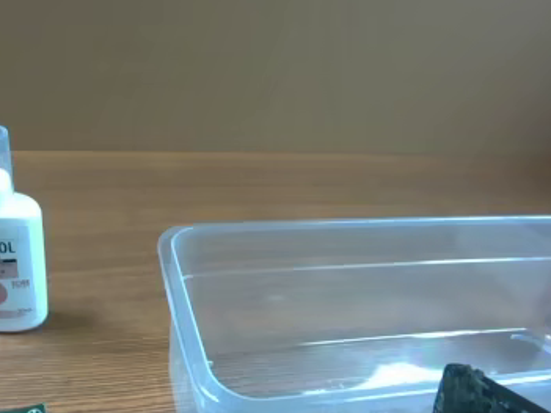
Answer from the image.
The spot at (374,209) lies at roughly 22.6 inches from the camera.
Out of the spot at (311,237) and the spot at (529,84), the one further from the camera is the spot at (529,84).
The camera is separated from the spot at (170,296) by 9.5 inches.
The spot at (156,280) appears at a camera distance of 15.7 inches.
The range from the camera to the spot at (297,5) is 23.2 inches.
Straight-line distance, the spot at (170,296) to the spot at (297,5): 17.6 inches.
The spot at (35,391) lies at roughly 11.1 inches from the camera.
